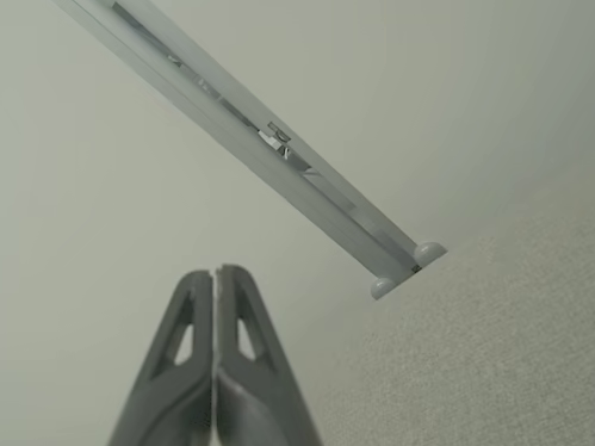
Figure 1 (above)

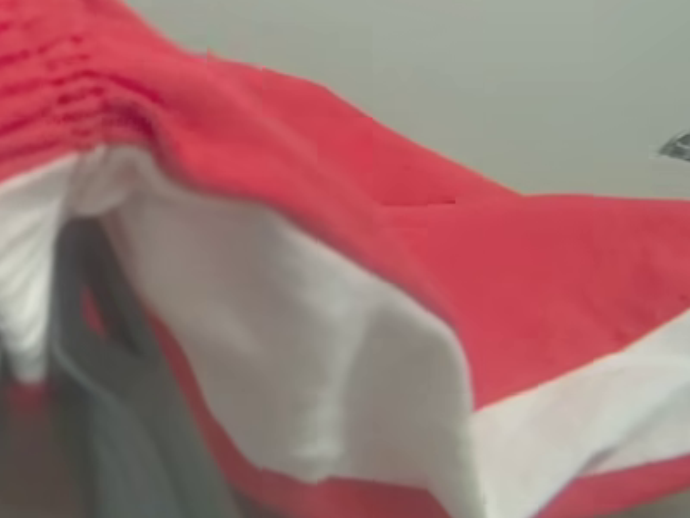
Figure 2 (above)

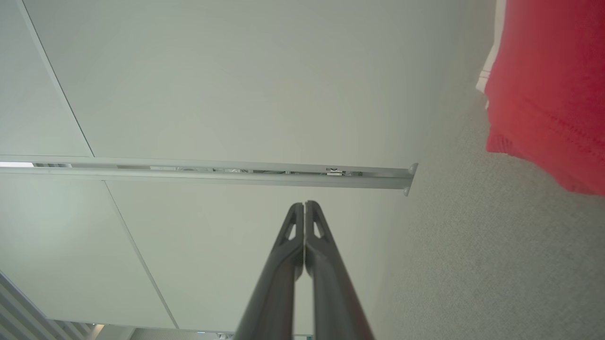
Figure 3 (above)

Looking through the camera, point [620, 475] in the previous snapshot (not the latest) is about 8.7 inches away.
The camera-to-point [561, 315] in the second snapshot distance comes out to 9.3 inches.
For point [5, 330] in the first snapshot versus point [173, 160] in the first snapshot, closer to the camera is point [173, 160] in the first snapshot.
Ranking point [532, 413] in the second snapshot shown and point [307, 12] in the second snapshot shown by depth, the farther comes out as point [307, 12] in the second snapshot shown.
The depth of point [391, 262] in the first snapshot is 32.5 inches.
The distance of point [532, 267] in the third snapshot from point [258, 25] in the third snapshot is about 20.1 inches.
